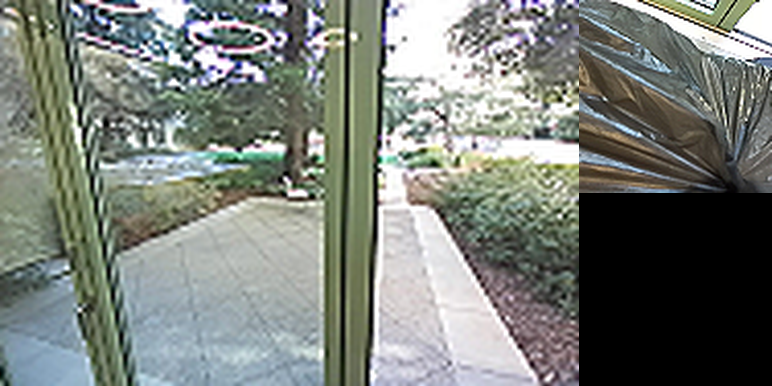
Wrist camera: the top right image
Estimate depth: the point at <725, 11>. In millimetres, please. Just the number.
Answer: 808
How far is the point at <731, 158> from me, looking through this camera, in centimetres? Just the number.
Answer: 11.8
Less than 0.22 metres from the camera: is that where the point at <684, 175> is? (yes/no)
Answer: Yes.
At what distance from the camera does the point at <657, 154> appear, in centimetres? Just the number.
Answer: 12.7
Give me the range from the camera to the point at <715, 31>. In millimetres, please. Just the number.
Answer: 909
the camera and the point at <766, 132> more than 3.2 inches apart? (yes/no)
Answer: Yes.
